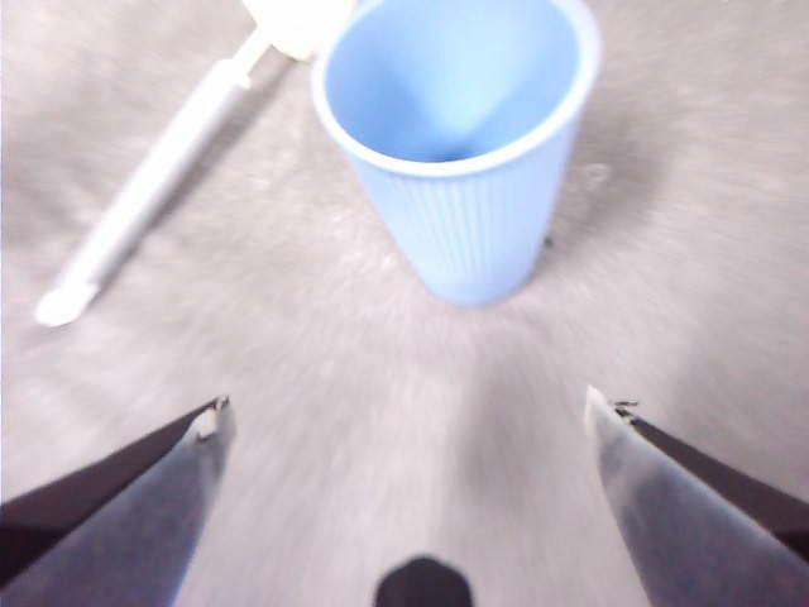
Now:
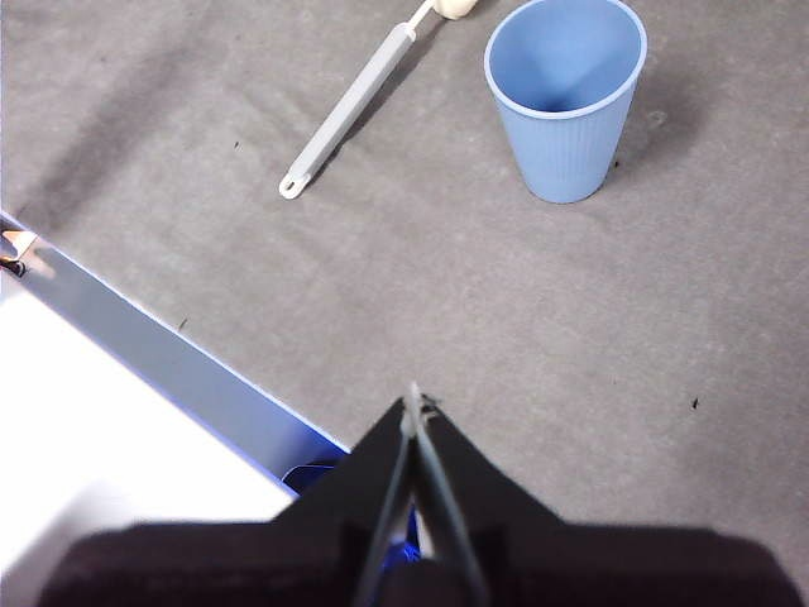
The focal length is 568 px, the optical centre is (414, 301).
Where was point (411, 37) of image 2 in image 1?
[244, 84]
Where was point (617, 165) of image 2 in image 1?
[549, 243]
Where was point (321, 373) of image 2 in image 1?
out of view
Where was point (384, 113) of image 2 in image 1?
[211, 188]
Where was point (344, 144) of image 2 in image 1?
[149, 237]
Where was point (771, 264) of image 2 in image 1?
[807, 381]
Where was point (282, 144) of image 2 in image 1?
[54, 243]
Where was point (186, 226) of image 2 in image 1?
out of view
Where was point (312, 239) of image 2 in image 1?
[93, 389]
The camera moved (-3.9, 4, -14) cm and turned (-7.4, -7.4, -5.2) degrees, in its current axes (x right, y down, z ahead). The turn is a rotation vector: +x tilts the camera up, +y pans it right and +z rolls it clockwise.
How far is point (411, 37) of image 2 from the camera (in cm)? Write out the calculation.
Match in image 1: (244, 84)
Lens distortion: small
Without the rotation = (244, 84) rotated by (7.4, 7.4, 5.2) degrees = (338, -9)
Disparity in x = 338 - 411 = -73 px
Pixels from centre = 338 - 414 = -76 px
Depth = (focal length · move right - pixels from centre · move ahead) / disparity = (568 · (-3.9) - (-76) · (-14)) / (-73) = (-2215.2 - 1064) / (-73) = -3279.2 / (-73) = 44.9 cm
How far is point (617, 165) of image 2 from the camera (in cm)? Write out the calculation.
Match in image 1: (549, 243)
Lens distortion: small
Without the rotation = (549, 243) rotated by (7.4, 7.4, 5.2) degrees = (642, 180)
Disparity in x = 642 - 617 = 25 px
Pixels from centre = 642 - 414 = 228 px
Depth = (focal length · move right - pixels from centre · move ahead) / disparity = (568 · (-3.9) - 228 · (-14)) / 25 = (-2215.2 - (-3192)) / 25 = 976.8 / 25 = 39.1 cm
